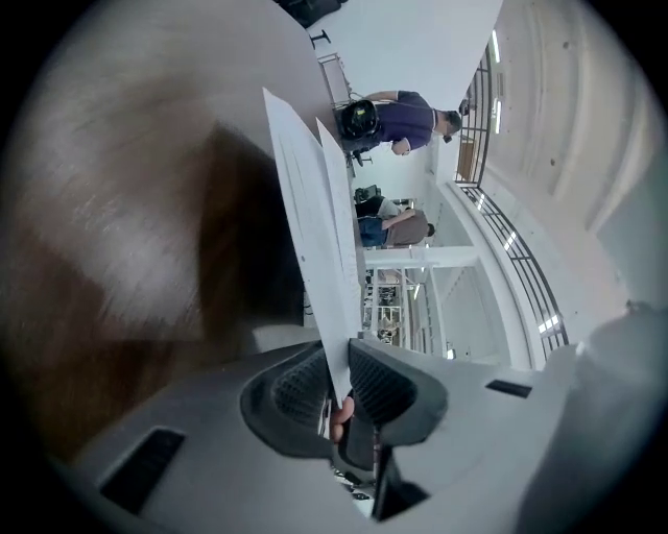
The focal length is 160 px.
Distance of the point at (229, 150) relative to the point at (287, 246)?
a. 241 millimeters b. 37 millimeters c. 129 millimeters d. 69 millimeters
c
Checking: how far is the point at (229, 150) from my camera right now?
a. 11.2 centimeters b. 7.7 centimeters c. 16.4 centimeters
a
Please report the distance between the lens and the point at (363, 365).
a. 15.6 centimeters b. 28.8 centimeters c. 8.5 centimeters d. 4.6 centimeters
c
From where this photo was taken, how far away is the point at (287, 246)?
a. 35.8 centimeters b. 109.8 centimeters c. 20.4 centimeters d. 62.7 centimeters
c
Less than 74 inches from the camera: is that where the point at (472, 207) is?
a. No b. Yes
a
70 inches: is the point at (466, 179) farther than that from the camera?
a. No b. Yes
b
